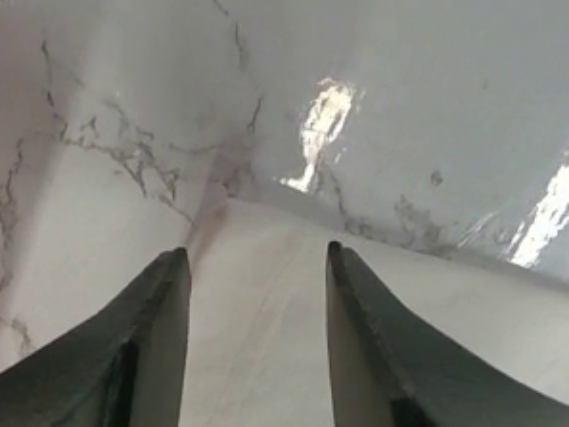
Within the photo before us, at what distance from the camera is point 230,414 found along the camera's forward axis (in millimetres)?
201

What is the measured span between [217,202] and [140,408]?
8.6 centimetres

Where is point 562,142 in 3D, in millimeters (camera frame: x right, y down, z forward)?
(65, -17, 176)

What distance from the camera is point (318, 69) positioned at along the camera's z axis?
0.159 m

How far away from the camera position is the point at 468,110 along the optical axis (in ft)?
0.554

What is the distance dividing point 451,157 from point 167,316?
9.0 cm

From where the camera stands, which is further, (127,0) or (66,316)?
(66,316)

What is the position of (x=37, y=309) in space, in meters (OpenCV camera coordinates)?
(-0.058, 0.023, 0.177)

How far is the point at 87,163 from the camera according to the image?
161mm

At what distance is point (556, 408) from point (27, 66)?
118mm

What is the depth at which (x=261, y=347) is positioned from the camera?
7.54 inches

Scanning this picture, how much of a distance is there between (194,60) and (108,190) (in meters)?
0.035

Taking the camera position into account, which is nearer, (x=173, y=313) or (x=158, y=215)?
(x=173, y=313)

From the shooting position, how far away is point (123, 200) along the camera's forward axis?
167 mm

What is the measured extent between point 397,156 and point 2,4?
0.296 ft

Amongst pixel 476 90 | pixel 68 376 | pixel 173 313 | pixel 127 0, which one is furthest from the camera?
pixel 476 90

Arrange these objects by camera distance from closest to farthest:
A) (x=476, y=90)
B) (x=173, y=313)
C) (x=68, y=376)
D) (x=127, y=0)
(x=68, y=376)
(x=173, y=313)
(x=127, y=0)
(x=476, y=90)

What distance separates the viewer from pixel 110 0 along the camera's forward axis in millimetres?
146

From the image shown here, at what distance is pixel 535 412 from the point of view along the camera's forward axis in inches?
2.91

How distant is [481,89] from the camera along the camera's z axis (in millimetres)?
167

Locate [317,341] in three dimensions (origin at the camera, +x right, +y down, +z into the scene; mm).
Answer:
(8, 32, 193)

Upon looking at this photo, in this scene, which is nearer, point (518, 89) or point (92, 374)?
point (92, 374)

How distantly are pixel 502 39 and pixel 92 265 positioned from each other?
0.105 metres
